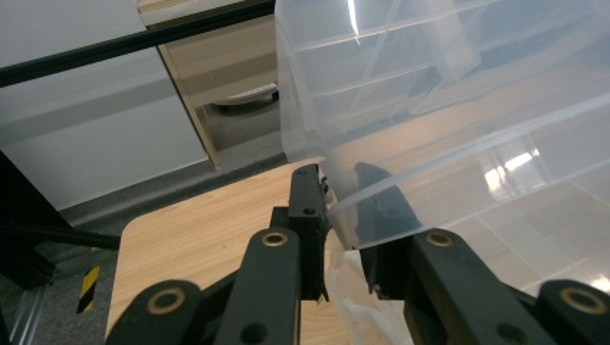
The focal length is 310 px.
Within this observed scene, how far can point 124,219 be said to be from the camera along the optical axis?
1.359m

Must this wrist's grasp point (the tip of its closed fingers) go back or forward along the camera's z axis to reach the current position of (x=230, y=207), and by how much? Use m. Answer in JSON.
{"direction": "forward", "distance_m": 0.317}

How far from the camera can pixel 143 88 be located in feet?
3.968

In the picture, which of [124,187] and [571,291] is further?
[124,187]

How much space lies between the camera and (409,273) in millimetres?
78

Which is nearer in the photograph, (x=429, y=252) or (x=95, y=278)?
(x=429, y=252)

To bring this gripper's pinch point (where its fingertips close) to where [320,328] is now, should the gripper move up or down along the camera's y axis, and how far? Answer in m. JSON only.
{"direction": "down", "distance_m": 0.138}

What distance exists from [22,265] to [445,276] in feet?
4.806

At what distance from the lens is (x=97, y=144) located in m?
1.262

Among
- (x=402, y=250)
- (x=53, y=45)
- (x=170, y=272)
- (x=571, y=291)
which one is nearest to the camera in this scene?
(x=571, y=291)

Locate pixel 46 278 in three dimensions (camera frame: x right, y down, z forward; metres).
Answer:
(-0.956, 0.395, 1.145)

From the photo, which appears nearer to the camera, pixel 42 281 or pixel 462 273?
pixel 462 273

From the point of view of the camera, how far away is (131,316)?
0.053 metres

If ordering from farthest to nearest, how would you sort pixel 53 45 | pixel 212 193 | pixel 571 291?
pixel 53 45 > pixel 212 193 > pixel 571 291

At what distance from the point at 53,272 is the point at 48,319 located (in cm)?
21.0

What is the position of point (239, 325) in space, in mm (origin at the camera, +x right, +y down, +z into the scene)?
(-11, 25, 50)

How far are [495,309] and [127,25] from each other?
1337mm

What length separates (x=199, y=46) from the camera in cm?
122.9

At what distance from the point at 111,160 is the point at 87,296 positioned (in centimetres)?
54.6

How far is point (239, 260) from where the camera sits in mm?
362

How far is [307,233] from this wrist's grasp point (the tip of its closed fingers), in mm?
35

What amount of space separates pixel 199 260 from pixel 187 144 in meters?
1.132

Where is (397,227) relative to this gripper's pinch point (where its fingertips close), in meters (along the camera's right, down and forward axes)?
(0.013, 0.006, -0.037)

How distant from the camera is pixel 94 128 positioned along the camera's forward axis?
1.226 metres

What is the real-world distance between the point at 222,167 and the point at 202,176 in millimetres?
103

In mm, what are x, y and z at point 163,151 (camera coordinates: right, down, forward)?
(-630, -89, 1379)

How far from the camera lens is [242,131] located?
68.98 inches
